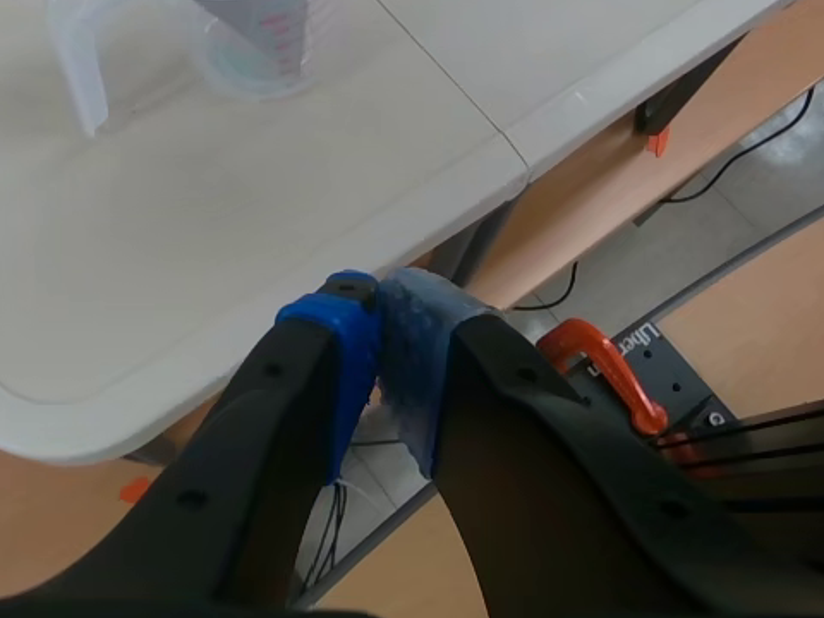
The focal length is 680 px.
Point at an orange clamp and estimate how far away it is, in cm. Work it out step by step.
Location: (605, 369)
Endpoints: (556, 326), (662, 432)
Size in pixels = √((662 − 556)² + (432 − 326)²) = 150 px
Real size ≈ 10.6 cm
Depth = focal length × real size ÷ size in pixels = 680 × 10.6 ÷ 150 = 48.1 cm
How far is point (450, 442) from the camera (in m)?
0.106
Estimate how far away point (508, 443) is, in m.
0.086
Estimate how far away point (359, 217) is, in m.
0.314
